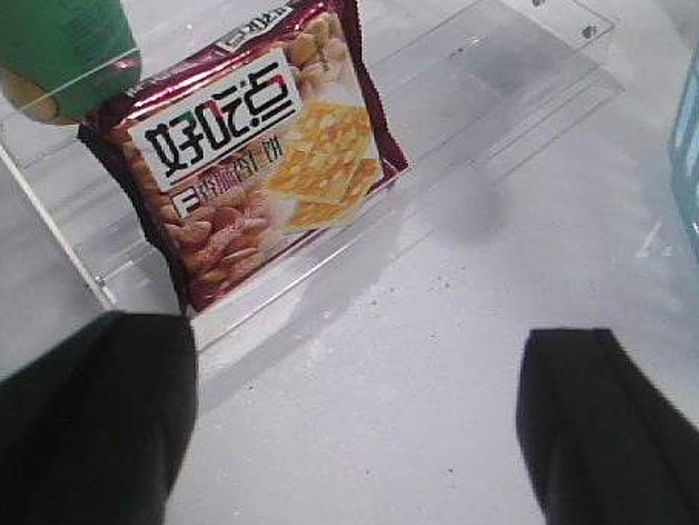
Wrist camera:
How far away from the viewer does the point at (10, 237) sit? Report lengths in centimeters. 44.6 cm
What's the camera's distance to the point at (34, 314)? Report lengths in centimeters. 41.8 cm
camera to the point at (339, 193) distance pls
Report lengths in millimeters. 406 mm
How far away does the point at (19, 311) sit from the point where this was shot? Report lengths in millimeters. 420 mm
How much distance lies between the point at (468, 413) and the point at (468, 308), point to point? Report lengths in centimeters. 5.7 cm
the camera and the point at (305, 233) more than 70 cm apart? no
